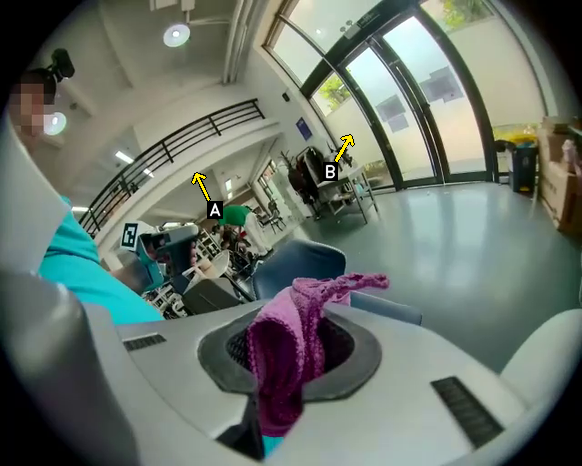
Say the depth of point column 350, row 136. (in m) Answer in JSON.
{"estimate_m": 2.29}
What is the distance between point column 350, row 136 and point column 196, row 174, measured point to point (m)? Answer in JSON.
{"estimate_m": 3.33}
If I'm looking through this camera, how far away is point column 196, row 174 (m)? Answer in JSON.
{"estimate_m": 2.52}
